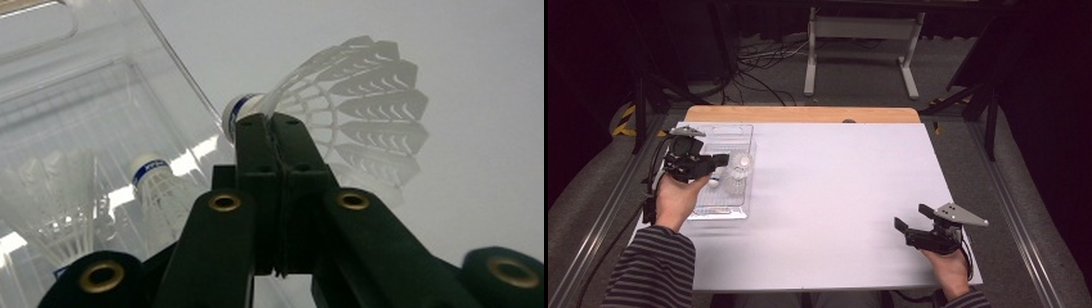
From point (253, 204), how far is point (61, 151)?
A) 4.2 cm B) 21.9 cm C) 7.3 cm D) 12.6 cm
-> B
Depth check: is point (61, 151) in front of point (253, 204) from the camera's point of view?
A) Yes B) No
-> B
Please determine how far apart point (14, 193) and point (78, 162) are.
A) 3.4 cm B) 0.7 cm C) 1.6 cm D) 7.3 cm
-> A
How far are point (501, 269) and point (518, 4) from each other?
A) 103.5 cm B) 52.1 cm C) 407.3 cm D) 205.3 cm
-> B
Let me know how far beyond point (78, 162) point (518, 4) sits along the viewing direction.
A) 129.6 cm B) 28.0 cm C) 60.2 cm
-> B
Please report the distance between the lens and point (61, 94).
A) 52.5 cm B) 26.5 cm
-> B
